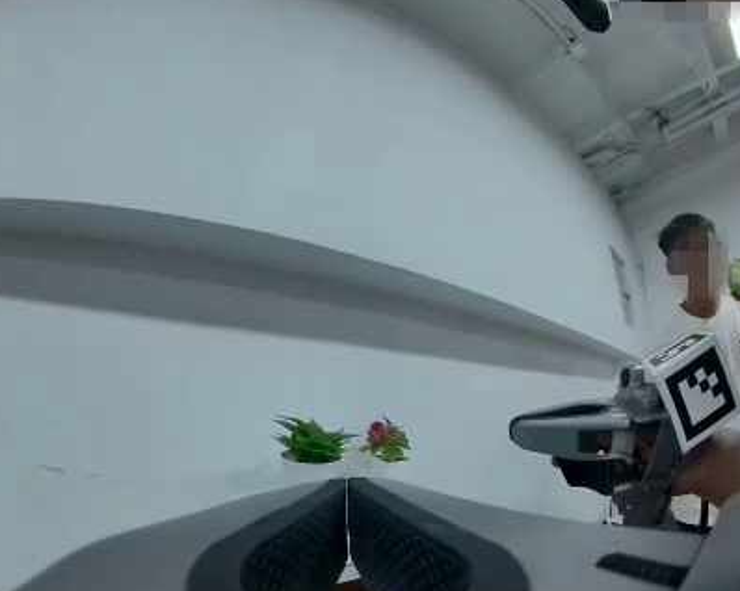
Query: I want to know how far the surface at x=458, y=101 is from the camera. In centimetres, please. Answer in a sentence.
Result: It's about 105.6 centimetres away.
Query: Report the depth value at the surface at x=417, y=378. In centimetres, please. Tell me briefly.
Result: 76.3 centimetres.
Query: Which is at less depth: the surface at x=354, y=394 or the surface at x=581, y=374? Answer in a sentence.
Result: Pretty sure it's the surface at x=354, y=394.
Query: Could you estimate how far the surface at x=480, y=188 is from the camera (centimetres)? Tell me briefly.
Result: About 89.4 centimetres from the camera.
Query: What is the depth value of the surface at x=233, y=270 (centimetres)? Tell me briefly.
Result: 60.4 centimetres.
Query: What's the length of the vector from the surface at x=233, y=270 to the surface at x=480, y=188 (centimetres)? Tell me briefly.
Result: About 78.7 centimetres, straight-line.
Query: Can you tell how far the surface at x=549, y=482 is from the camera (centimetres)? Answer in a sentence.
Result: Its depth is about 96.8 centimetres.
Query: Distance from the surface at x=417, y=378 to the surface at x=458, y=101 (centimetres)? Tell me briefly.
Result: Best guess: 109.9 centimetres.
